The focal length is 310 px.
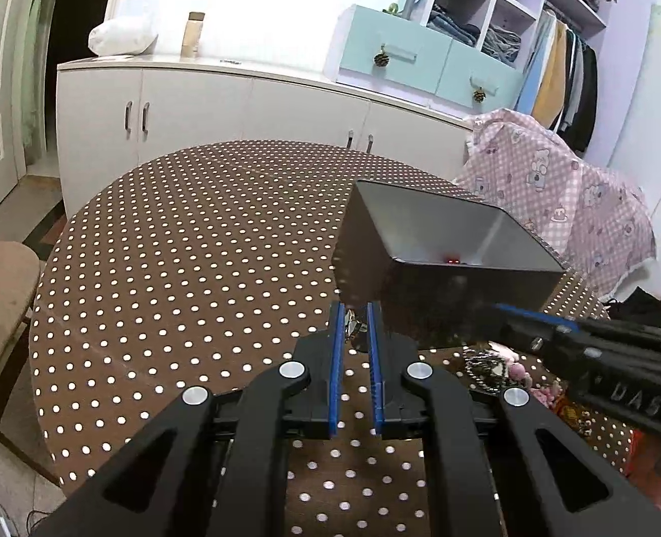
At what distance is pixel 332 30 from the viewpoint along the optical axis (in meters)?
1.051

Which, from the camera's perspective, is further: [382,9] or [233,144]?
[382,9]

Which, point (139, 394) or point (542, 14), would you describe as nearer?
point (139, 394)

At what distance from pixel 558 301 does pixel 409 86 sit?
3.126 feet

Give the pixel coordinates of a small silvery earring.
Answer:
[351,323]

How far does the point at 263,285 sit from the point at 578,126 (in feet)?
4.922

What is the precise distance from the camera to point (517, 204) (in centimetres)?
85.2

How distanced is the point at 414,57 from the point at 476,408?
112.2cm

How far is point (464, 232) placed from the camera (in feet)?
0.809

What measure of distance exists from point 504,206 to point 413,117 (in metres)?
0.427

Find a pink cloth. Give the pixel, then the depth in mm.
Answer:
(556, 203), 687 mm

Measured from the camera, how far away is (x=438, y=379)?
75 millimetres

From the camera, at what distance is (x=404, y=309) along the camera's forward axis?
0.158 meters

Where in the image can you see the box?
(435, 269)

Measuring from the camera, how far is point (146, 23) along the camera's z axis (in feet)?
2.768

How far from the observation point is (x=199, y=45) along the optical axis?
3.329ft

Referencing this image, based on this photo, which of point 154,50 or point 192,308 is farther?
point 154,50

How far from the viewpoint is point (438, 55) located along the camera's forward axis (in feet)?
2.822

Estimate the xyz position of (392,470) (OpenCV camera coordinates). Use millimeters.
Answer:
(26, 95, 121)

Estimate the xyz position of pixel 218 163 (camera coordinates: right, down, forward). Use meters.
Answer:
(-0.130, -0.117, 0.330)
